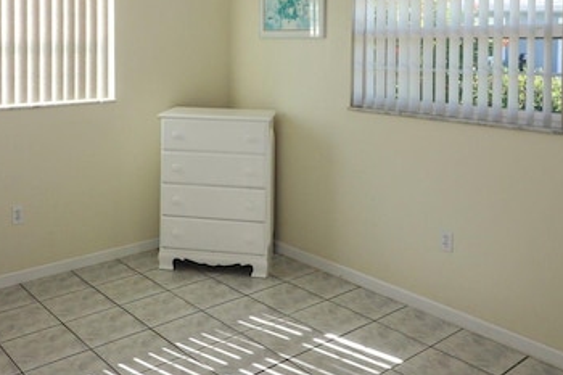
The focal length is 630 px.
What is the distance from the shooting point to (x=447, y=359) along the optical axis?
10.6 feet

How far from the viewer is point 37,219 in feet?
13.2

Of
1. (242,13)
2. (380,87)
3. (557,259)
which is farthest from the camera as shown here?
(242,13)

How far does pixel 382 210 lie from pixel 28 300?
224 cm

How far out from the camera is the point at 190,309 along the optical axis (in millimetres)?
3706

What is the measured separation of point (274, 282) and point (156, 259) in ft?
2.97

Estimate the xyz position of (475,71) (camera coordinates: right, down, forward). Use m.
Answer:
(1.02, -0.61, 3.42)

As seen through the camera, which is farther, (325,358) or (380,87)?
(380,87)

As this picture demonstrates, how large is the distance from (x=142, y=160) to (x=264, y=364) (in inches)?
79.1

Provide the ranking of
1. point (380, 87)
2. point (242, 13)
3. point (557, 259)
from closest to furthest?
point (557, 259) → point (380, 87) → point (242, 13)

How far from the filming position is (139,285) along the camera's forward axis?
4.02 m

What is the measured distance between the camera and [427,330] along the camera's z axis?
3555mm

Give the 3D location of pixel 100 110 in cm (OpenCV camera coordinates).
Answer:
(-125, -53, 425)

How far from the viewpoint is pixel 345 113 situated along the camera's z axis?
4.13m

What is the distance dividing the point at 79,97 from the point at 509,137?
2681 millimetres

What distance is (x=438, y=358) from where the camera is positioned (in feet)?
10.6

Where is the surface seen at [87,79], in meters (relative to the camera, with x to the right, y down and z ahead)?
(-1.31, -0.73, 4.18)

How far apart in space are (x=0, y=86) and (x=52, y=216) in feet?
2.97

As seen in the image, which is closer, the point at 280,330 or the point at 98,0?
the point at 280,330

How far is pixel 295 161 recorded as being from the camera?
453 centimetres

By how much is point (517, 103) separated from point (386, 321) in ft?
4.51

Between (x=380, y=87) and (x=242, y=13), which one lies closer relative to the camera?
(x=380, y=87)

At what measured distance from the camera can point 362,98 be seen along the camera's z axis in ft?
13.2
